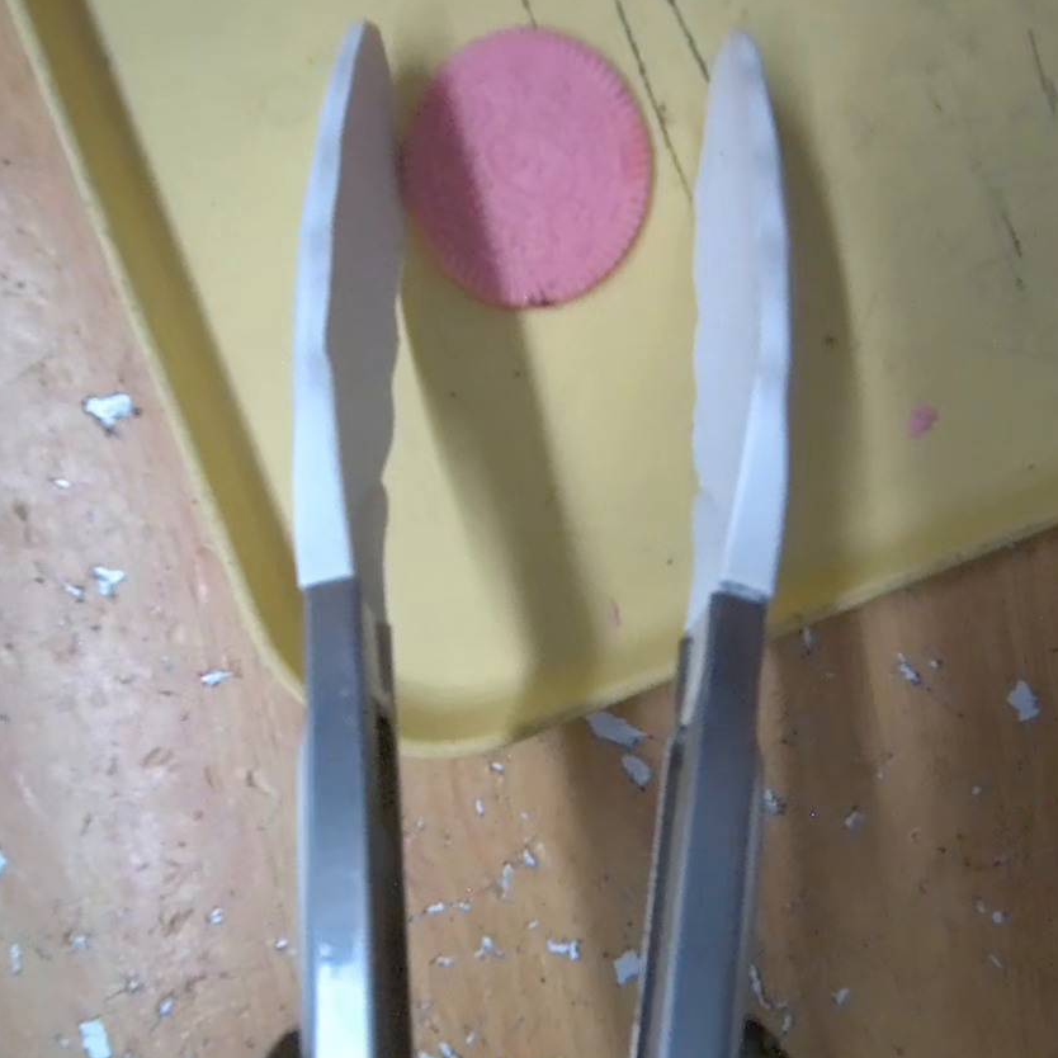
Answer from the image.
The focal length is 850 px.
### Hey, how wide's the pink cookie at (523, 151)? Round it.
~4 cm.

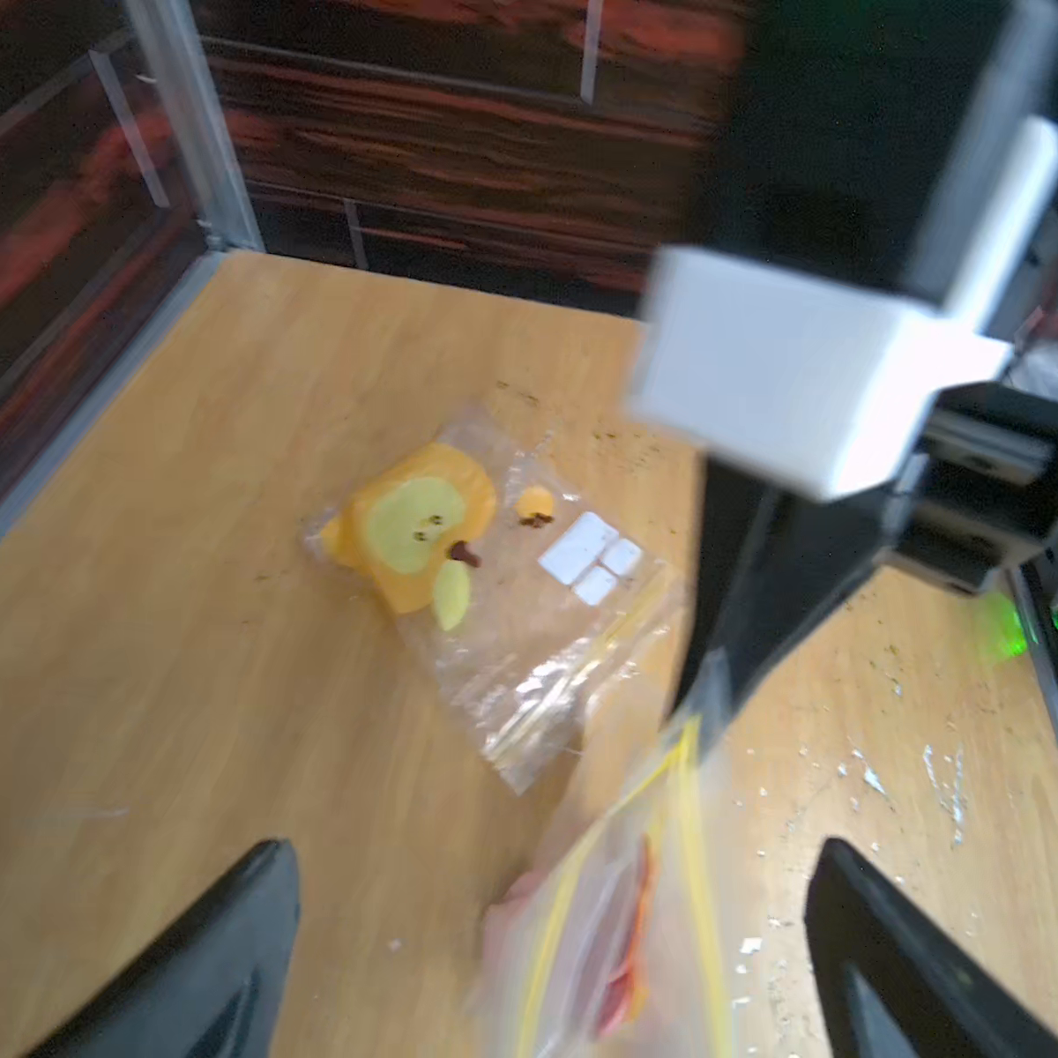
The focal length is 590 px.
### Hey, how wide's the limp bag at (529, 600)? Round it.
~19 cm.

